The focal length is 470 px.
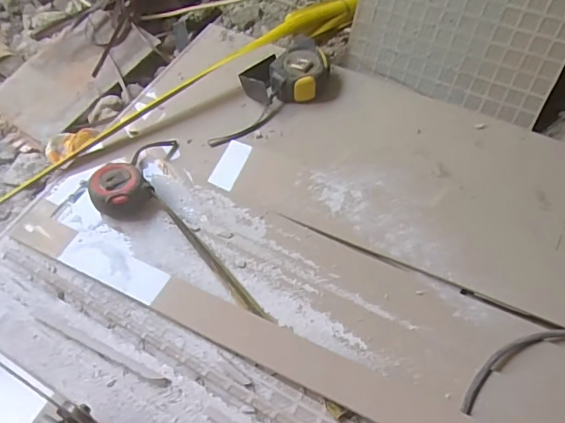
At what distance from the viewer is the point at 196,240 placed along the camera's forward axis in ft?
1.644

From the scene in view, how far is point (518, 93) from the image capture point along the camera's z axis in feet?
2.140

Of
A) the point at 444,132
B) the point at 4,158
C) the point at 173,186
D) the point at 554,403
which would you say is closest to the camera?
the point at 554,403

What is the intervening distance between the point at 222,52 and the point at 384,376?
551mm

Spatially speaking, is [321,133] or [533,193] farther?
[321,133]

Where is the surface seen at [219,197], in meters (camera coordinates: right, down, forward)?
(-0.075, -0.017, 0.565)

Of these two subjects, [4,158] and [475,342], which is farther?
[4,158]

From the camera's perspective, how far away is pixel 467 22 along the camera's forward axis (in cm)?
64.4

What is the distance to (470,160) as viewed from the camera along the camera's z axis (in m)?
0.600

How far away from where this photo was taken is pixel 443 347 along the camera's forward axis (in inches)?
17.43

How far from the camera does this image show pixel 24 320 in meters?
0.442

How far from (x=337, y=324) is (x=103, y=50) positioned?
647mm

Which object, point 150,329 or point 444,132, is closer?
point 150,329

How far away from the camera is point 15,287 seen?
0.463m

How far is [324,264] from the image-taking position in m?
0.501

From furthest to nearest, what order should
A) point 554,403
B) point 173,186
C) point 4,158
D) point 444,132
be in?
point 4,158 > point 444,132 > point 173,186 > point 554,403

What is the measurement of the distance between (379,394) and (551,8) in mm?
518

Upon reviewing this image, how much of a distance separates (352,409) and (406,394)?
0.169 ft

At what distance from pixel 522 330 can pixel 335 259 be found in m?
0.192

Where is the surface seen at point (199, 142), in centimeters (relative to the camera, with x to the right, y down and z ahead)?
(-11.4, -9.5, 64.8)

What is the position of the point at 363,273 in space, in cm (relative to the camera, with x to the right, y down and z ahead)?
(8.5, 6.6, 49.6)

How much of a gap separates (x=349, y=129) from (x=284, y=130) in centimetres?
9.0

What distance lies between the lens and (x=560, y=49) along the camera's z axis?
603mm
